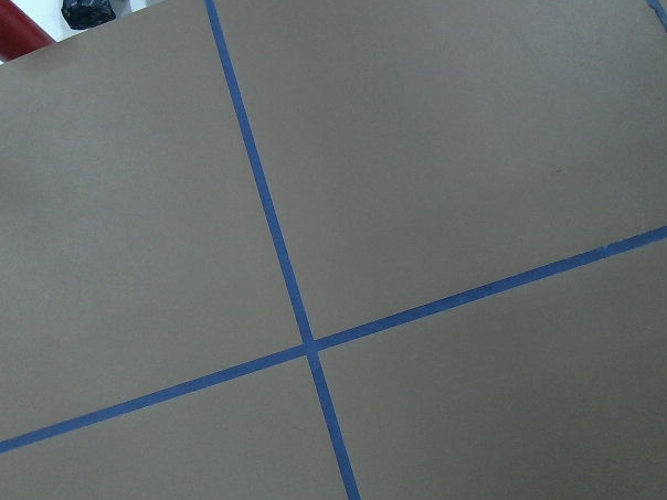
Input: Depth to the point at (8, 233), please. No need to be exact.
Output: 524 millimetres
Input: How far into the scene is the point at (319, 419), counting from the camera? No need to be exact.
Output: 446 millimetres
Input: Estimate the camera's range to the point at (464, 89). No need to be exact.
Output: 486 millimetres
Input: If you measured straight from the point at (8, 233) to the point at (464, 89) with a ruler, what would you get? No need to be exact.
Output: 479 millimetres
Input: From the point at (561, 119), how far is the point at (319, 419)? No need to be exact.
Output: 345 millimetres
Input: distance camera the point at (265, 487)
No need to be exact.
Output: 441 millimetres
Input: camera to the point at (561, 119) distance pls
No need to be exact.
Output: 468 millimetres
